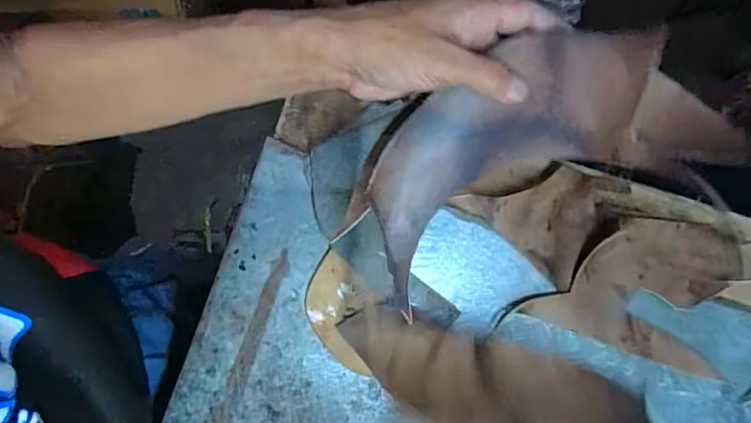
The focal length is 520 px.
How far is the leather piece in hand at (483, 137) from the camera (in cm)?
32.6
